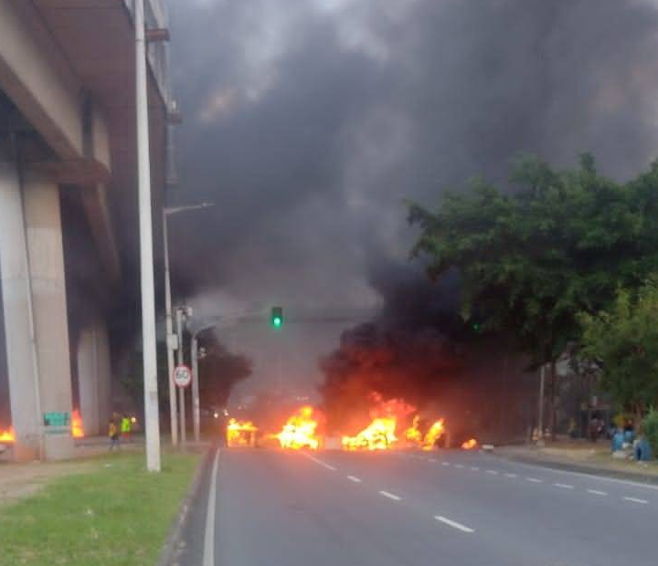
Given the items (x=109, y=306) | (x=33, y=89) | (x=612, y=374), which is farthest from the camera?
(x=109, y=306)

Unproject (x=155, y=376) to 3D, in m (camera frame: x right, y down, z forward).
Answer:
(-4.14, 2.23, 24.27)

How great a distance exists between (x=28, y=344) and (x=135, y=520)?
19.7 m

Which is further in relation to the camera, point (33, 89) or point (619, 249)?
point (619, 249)

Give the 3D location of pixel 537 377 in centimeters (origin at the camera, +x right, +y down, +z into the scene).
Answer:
(1210, 552, 6023)

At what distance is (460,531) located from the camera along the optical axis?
560 inches

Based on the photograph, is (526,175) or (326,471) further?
(526,175)

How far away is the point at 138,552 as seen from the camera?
10908mm

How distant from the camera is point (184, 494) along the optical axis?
63.5 ft

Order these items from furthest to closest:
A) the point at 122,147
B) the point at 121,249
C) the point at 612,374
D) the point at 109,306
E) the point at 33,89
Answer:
the point at 109,306 > the point at 121,249 > the point at 122,147 > the point at 612,374 > the point at 33,89

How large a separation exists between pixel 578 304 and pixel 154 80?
19772mm

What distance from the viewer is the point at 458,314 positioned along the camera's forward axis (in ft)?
158

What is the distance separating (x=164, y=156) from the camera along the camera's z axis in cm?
4118

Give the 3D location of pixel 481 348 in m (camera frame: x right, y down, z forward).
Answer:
(8.76, 3.80, 59.80)

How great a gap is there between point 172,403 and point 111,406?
24288mm

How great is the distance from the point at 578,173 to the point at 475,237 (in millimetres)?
4848

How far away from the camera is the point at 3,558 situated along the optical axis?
1013cm

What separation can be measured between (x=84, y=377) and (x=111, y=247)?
51.6 feet

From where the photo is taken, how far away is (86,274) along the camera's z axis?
179 feet

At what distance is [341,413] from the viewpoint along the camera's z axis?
74.0m

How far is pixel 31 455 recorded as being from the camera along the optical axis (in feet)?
107

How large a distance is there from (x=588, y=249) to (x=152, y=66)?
2033cm

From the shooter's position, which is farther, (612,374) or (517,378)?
(517,378)
